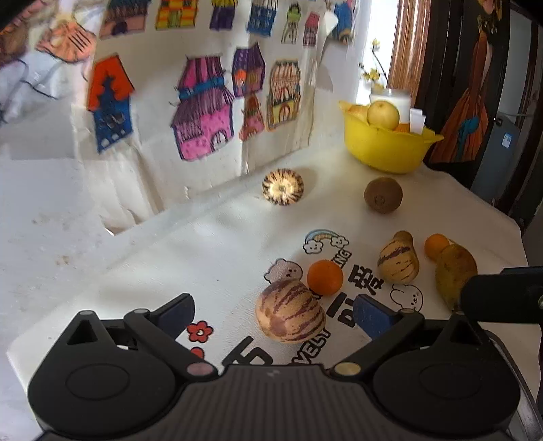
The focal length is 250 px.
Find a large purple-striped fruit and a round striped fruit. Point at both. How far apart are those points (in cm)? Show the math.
Large purple-striped fruit: at (290, 312), depth ≈ 16.6 cm
Round striped fruit: at (282, 187), depth ≈ 30.9 cm
Offset in the image plane ≈ 11.3 cm
Depth offset = 30.9 − 16.6 = 14.3 cm
Distance = √(offset in the image plane² + depth offset²) = √(11.3² + 14.3²) = 18.2 cm
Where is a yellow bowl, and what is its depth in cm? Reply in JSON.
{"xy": [384, 153], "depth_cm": 40.1}
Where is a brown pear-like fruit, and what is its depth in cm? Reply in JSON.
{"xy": [455, 271], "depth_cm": 20.9}
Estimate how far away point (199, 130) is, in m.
0.241
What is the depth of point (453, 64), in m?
0.514
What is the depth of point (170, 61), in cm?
17.0
